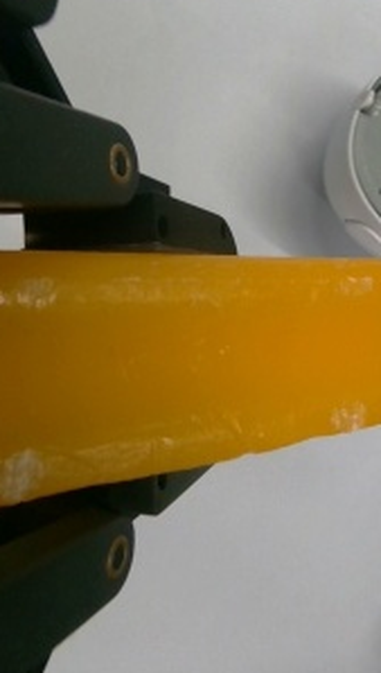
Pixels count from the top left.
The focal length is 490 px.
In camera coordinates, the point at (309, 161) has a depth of 24cm.
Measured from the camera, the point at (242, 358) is 9cm away.
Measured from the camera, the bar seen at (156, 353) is 8cm away.
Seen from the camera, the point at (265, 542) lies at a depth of 26cm.
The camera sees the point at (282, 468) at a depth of 26cm.
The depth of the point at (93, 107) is 21cm.
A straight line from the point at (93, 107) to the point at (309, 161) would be 11cm long.
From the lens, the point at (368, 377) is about 10cm away.
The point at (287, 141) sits 24cm from the camera.
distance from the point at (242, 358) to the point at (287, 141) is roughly 19cm
